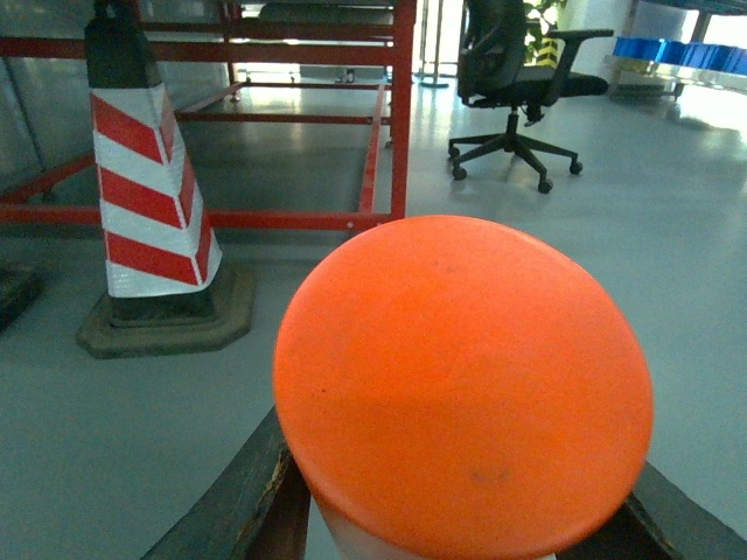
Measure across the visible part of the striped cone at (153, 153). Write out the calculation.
True size ≈ 59.2 cm
Opposite edges: (143, 32), (168, 324)
Apparent size = √((168 − 143)² + (324 − 32)²) = 293 px
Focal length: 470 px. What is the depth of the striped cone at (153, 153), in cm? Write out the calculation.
Depth = focal length × true size / apparent size = 470 × 59.2 / 293 = 95.0 cm
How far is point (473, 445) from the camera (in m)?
0.060
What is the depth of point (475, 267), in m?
0.064
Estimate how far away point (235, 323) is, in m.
1.072
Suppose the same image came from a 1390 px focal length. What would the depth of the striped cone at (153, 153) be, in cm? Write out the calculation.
Depth = focal length × true size / apparent size = 1390 × 59.2 / 293 = 280.8 cm
